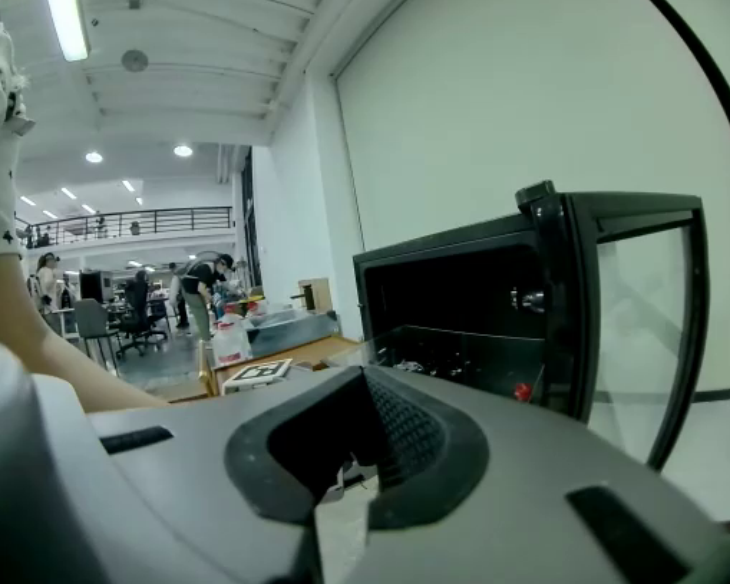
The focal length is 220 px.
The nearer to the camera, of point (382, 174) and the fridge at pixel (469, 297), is the fridge at pixel (469, 297).
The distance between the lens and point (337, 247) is 1.28 metres.
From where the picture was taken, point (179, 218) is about 4.77 metres away.
